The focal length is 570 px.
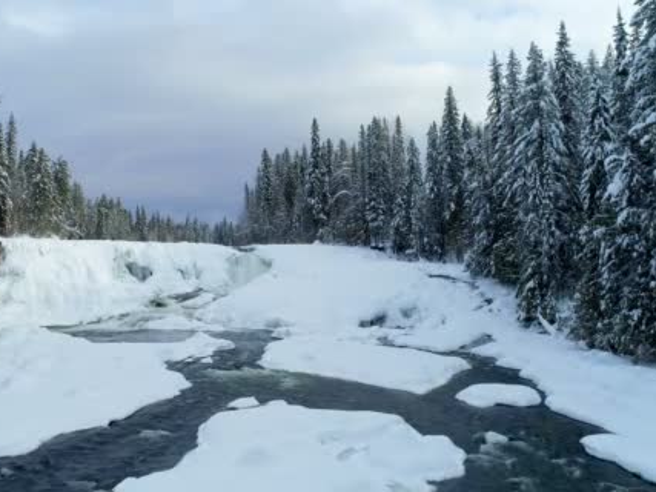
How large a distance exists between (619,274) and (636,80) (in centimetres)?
674

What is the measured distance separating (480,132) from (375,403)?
185 ft

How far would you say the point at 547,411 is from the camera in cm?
1629

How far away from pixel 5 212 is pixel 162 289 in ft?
67.9

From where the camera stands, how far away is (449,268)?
4234cm

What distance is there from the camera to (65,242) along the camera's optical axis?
3904 centimetres

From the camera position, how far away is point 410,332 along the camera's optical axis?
97.0 ft

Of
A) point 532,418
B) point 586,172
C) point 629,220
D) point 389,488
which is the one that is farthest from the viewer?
point 586,172

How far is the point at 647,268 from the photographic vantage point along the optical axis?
2005 centimetres

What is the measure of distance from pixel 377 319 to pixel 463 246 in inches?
931

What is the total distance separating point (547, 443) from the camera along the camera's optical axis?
13.5 metres

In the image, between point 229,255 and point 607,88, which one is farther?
point 229,255

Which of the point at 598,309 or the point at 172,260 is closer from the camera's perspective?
the point at 598,309

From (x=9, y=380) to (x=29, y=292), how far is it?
64.0 feet

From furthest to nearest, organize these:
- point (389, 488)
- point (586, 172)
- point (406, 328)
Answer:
point (406, 328)
point (586, 172)
point (389, 488)

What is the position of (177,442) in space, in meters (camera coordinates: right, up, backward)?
(-3.25, -4.23, -12.11)

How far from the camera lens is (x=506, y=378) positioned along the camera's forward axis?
2030cm

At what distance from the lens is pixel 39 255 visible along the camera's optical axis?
35.2 meters

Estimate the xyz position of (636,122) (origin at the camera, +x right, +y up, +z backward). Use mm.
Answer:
(10577, 4268, -20910)

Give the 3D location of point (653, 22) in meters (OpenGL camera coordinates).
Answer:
(10.92, 7.55, -20.52)

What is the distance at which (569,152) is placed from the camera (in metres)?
30.2

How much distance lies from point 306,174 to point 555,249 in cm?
3930

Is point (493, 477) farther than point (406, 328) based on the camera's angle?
No
